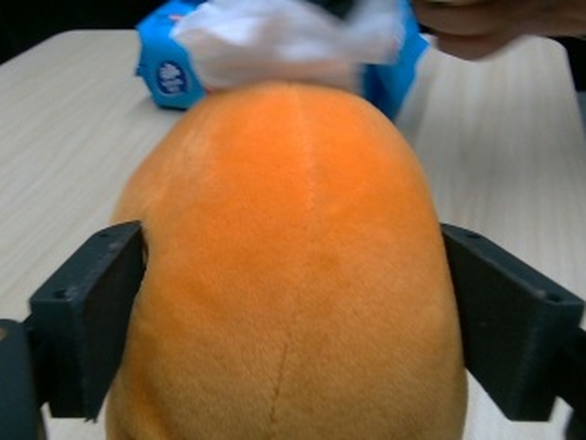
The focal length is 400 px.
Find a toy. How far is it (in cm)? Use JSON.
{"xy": [290, 266], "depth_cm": 6.8}
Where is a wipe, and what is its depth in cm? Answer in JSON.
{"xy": [290, 43], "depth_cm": 11.4}
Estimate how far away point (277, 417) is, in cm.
6.1
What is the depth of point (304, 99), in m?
0.090
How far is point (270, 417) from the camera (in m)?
0.061
